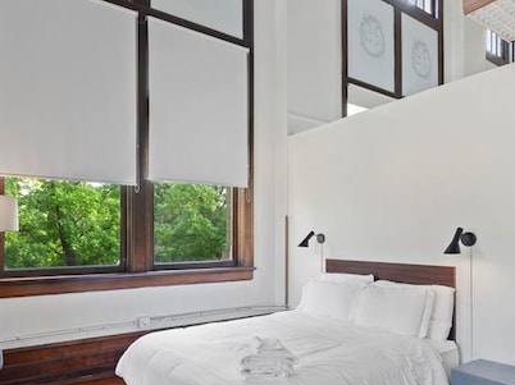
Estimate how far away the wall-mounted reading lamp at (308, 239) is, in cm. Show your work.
Edge pixels: (297, 245), (325, 240)
Physical span ~ 30.8 cm
Span in pixels = sqrt((325 - 297)**2 + (245 - 240)**2) = 28 px
Focal length ~ 410 px
Depth = focal length * physical span / span in pixels = 410 * 30.8 / 28 = 451.0 cm
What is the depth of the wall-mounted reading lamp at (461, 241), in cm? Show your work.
Edge pixels: (461, 227), (446, 254)
Physical span ~ 22.3 cm
Span in pixels = sqrt((461 - 446)**2 + (254 - 227)**2) = 31 px
Depth = focal length * physical span / span in pixels = 410 * 22.3 / 31 = 294.9 cm
